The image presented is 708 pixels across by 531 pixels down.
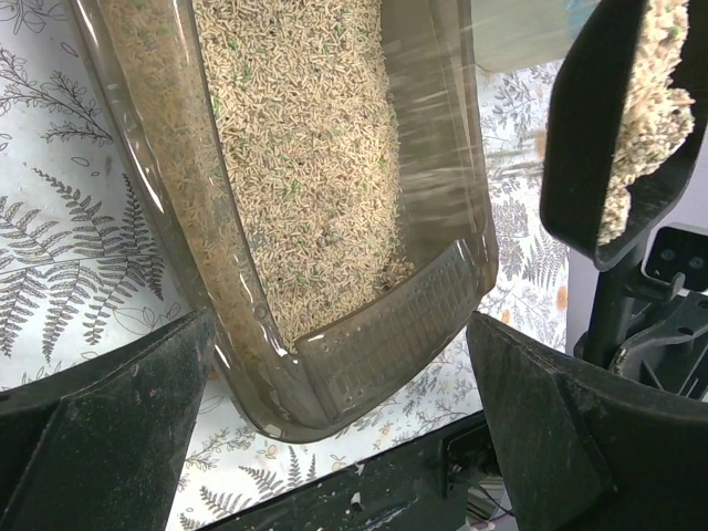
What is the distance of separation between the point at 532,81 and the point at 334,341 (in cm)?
50.2

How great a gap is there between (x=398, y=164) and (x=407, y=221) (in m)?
0.054

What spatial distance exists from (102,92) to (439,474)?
47.0 cm

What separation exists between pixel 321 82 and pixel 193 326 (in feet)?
0.842

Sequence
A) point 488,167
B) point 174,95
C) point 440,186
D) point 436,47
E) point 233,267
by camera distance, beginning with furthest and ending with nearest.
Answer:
point 488,167 > point 440,186 > point 436,47 > point 233,267 > point 174,95

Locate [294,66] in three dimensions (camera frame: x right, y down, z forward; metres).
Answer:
(-0.037, -0.148, 0.314)

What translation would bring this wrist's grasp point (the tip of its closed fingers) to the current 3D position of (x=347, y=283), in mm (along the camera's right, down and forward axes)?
(3, -6, 211)

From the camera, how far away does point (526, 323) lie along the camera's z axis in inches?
23.48

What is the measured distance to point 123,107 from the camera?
0.189m

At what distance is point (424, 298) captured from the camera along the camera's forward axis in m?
0.325

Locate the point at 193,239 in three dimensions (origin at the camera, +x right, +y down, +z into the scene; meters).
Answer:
(-0.072, -0.014, 0.206)

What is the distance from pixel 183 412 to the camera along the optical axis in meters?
0.122

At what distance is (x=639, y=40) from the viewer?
0.122 m

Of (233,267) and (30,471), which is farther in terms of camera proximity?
(233,267)

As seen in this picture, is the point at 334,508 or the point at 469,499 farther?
the point at 469,499

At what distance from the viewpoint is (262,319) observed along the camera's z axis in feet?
0.725

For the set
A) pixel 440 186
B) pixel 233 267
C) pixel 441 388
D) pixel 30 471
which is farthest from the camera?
pixel 441 388

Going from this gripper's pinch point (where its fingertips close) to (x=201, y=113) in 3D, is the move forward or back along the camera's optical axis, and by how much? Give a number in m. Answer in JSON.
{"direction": "forward", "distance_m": 0.037}

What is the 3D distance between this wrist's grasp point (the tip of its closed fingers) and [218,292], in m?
0.089

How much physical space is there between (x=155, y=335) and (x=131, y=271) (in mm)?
162

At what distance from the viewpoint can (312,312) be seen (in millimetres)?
340

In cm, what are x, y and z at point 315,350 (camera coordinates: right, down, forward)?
(-1.8, 4.8, 26.0)

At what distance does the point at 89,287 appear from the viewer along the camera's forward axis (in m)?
0.242

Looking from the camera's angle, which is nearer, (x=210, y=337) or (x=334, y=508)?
(x=210, y=337)

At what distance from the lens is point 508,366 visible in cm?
11.3

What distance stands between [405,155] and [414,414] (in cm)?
25.6

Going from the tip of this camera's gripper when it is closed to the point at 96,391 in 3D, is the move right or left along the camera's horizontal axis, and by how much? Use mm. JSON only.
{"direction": "left", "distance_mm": 45}
